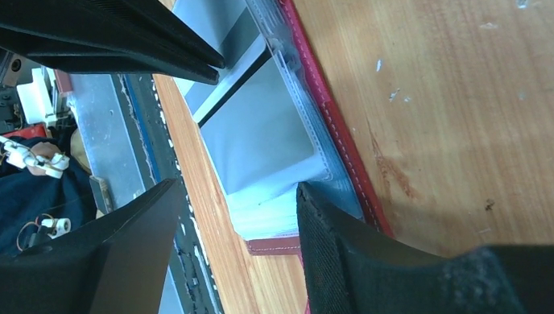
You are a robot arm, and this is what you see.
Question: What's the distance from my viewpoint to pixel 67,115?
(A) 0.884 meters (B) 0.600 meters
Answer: A

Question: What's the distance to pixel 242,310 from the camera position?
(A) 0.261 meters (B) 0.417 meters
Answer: A

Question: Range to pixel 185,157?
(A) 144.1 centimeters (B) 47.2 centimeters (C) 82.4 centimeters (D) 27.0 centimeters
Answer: D

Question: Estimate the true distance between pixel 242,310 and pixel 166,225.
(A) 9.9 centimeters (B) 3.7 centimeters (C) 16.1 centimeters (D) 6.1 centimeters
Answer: C

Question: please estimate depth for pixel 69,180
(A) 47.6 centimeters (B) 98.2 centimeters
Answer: B

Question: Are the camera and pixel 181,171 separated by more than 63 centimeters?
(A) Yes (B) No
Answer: B

